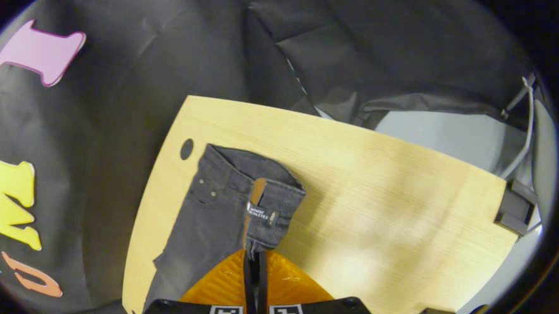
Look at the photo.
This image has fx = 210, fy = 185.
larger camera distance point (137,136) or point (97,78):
point (137,136)
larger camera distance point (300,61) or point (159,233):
point (300,61)
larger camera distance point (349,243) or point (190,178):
point (190,178)
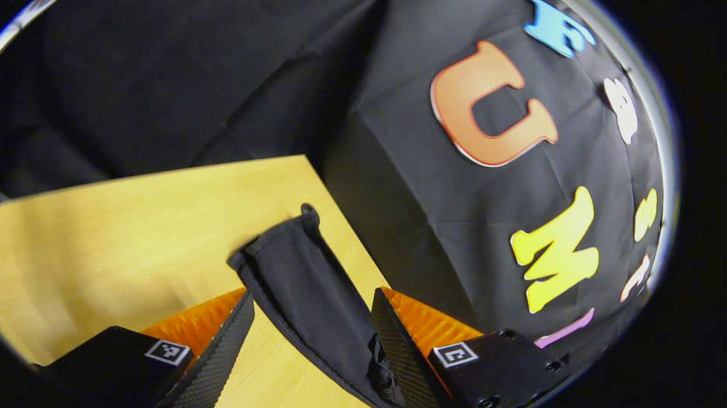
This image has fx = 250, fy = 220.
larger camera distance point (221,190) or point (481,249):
point (481,249)
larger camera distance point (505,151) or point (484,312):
point (484,312)
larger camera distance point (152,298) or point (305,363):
point (305,363)
